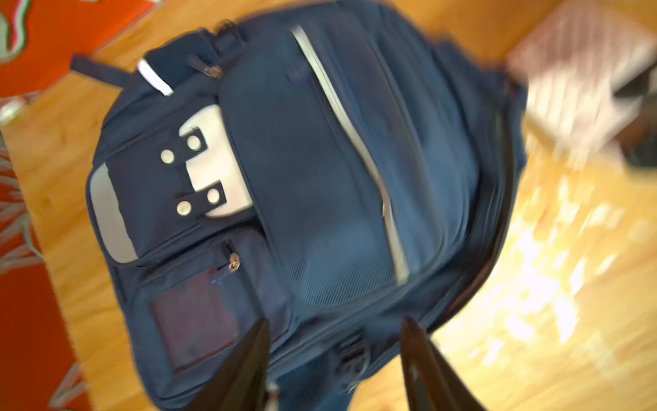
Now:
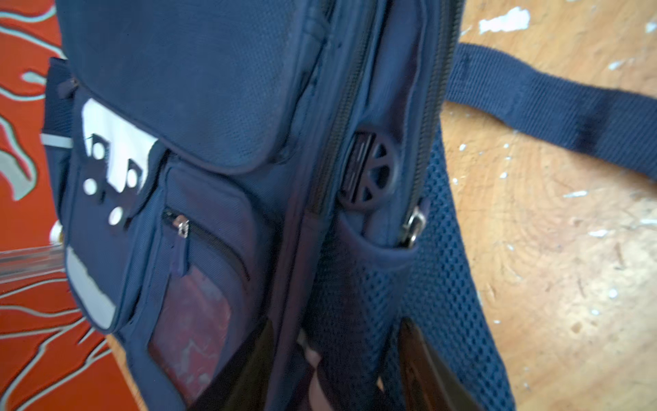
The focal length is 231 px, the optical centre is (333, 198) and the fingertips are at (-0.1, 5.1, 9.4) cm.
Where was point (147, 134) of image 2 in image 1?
[248, 194]
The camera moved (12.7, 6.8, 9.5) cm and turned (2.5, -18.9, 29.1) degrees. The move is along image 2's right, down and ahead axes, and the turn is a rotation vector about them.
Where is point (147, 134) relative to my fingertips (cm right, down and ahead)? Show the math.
In image 1: (248, 194)
Lens distortion: small
Corrected for the turn = (248, 194) rotated by (-2.5, 18.9, -29.1) degrees = (335, 225)
Disparity in x = 335 - 147 = 188 px
Pixels from centre = 335 - 333 = 2 px
Depth = (focal length * move right - pixels from centre * move ahead) / disparity = (231 * 12.7 - 2 * 9.5) / 188 = (2933.7 - 19) / 188 = 2914.7 / 188 = 15.5 cm
Right of the camera ~ -12.6 cm
Down from the camera ~ -4.0 cm
Offset = (right, down, depth) - fingertips = (-12.6, -4.0, 15.5) - (-0.1, 5.1, 9.4) = (-12.5, -9.1, 6.1) cm
Would the fingertips close on that exact spot? no
